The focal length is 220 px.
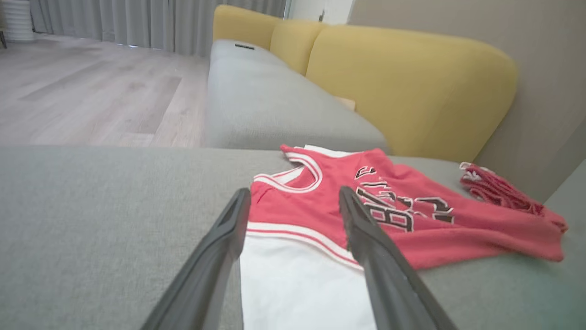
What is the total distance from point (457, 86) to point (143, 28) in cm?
356.9

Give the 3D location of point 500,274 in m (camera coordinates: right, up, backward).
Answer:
(0.247, -0.117, -0.254)

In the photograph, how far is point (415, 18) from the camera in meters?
1.085

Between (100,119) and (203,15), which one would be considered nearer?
(100,119)

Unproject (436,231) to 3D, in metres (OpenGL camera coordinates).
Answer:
(0.167, -0.065, -0.255)

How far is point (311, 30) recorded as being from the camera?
1.515 metres

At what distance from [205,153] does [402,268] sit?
1.113 ft

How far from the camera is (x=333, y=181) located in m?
0.315

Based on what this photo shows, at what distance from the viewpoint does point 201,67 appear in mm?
2572

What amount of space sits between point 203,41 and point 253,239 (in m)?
3.607

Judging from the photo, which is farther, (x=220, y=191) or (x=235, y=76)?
(x=235, y=76)

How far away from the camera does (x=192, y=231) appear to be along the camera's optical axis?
213mm

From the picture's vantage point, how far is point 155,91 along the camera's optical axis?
1.570 m

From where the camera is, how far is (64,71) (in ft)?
5.021

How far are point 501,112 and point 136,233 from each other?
0.985m

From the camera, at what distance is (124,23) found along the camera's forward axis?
8.708ft

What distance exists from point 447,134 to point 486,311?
0.620 metres

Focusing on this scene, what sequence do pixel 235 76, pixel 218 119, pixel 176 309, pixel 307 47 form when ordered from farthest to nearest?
1. pixel 307 47
2. pixel 235 76
3. pixel 218 119
4. pixel 176 309

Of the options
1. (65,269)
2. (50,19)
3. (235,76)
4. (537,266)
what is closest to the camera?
(65,269)

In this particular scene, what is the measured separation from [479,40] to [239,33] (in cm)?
227.7

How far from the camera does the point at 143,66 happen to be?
207.2 cm

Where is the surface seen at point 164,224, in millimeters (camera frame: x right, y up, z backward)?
(-124, -47, -213)

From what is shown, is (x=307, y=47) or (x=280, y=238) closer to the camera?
(x=280, y=238)
